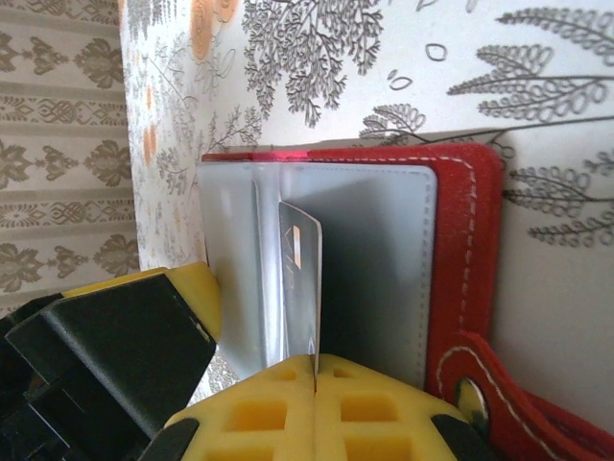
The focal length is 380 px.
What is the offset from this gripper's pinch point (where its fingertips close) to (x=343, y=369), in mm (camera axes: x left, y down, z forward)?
(-6, -5, -12)

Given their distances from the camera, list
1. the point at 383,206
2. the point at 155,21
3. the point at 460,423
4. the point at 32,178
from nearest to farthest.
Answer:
the point at 460,423
the point at 383,206
the point at 155,21
the point at 32,178

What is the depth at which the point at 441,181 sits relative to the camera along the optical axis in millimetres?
68

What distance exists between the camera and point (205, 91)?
7.79 inches

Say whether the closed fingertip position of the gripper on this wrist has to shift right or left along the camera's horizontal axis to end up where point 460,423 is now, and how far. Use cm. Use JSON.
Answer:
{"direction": "right", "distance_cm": 2.3}

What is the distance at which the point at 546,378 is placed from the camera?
60 mm

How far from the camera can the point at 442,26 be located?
71mm

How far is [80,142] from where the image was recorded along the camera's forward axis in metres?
0.533

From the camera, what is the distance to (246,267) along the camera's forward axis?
0.150m

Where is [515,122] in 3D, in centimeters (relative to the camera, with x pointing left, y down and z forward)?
(-3.4, -1.8, 6.1)

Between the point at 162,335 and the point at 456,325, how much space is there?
103mm

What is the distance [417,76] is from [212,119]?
0.139 meters

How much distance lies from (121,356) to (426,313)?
0.102 metres

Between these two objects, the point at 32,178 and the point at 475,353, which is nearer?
the point at 475,353

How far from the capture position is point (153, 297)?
13.4 cm

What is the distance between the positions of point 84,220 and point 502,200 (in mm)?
608

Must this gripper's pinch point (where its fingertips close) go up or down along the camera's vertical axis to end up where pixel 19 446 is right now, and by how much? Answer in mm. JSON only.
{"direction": "down", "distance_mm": 34}

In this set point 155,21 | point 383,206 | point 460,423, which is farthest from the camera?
point 155,21

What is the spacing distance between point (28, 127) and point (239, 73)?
0.494 m

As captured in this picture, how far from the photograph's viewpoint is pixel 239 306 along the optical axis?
0.516 feet

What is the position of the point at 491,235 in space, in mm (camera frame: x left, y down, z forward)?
(-31, 1, 63)

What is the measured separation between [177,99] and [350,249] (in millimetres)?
208

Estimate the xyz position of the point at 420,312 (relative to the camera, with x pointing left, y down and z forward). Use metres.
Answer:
(-0.023, 0.017, 0.077)

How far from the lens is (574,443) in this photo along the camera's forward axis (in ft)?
0.174

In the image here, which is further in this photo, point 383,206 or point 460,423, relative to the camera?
point 383,206

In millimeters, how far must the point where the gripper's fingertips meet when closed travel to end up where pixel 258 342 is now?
60
